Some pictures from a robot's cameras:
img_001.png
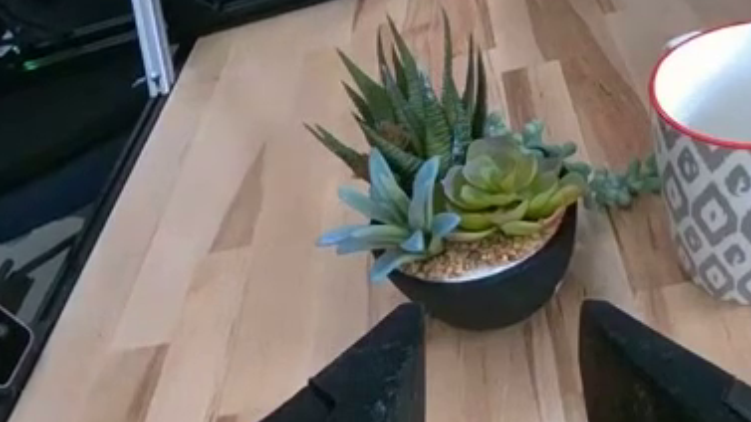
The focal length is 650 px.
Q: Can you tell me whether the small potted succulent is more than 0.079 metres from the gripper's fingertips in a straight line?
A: yep
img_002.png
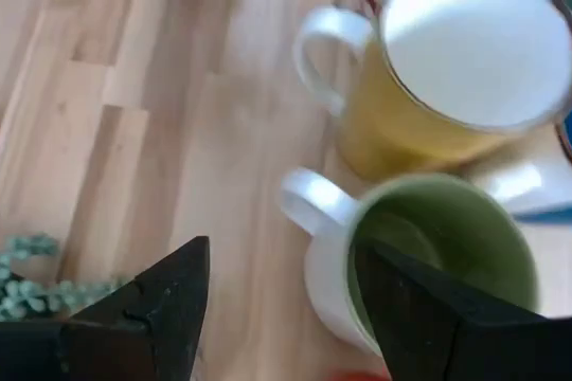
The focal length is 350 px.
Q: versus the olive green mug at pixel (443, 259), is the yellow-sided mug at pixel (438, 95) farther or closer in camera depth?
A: closer
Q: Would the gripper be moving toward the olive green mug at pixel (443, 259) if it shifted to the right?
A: yep
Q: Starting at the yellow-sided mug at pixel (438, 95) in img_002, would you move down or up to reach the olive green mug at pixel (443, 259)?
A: down
